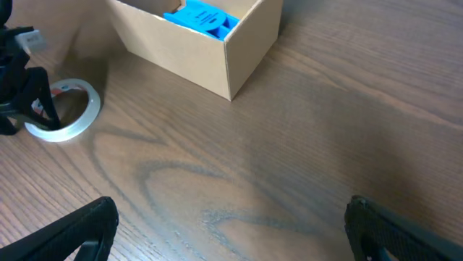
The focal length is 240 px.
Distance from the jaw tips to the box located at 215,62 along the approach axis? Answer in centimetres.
Roughly 19.4 cm.

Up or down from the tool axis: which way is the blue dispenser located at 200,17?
You'd move up.

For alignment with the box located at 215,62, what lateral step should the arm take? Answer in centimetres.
1.6 cm left, more or less.

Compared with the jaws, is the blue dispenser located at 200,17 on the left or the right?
The blue dispenser located at 200,17? left.

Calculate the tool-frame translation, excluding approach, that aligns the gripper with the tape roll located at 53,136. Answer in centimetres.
The gripper should go 22.4 cm left and 6.0 cm down.

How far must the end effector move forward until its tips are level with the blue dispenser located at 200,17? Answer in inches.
Roughly 12.2 in ahead of the tips.

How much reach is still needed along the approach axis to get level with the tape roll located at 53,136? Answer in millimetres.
That'd be 192 mm.

